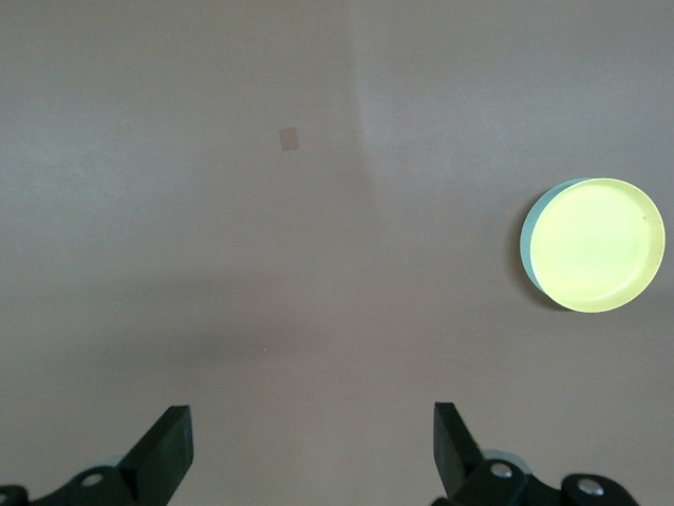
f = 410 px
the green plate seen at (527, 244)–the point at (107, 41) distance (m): 0.634
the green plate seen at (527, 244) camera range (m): 0.567
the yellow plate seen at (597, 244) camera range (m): 0.575
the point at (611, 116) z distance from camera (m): 0.561
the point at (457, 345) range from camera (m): 0.603
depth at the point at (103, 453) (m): 0.625
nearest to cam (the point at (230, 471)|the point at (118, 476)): point at (118, 476)
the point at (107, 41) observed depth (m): 0.547
